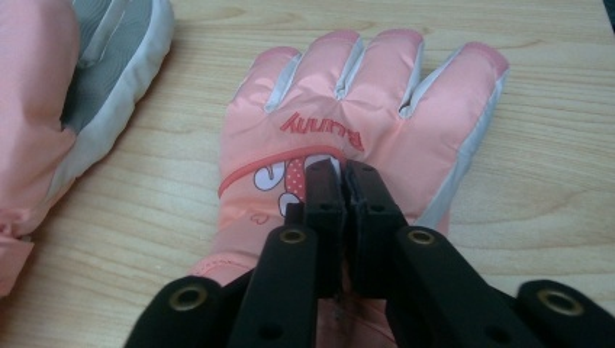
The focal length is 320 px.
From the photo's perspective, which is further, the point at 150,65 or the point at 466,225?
the point at 150,65

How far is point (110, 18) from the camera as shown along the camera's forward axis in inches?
6.45

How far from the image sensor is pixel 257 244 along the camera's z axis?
10.1 cm

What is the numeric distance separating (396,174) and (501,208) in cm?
6.0

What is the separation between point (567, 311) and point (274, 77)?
14.0 centimetres

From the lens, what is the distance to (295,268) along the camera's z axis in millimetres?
61

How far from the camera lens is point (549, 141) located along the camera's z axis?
0.156 meters

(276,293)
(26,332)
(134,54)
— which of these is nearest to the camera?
(276,293)

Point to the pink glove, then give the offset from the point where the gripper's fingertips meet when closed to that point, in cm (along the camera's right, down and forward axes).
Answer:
(363,123), offset (1.5, -2.7, 1.9)

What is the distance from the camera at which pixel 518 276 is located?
12.9 centimetres

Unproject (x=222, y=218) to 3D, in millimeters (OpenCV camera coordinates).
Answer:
(-32, 17, 120)

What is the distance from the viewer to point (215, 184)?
151 mm

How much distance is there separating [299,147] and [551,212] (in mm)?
117

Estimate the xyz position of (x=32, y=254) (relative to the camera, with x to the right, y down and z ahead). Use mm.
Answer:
(-121, 36, 138)

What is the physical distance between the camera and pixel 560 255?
0.432 ft

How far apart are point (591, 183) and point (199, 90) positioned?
202mm

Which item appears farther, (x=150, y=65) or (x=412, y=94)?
(x=150, y=65)

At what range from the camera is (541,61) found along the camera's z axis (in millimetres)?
180
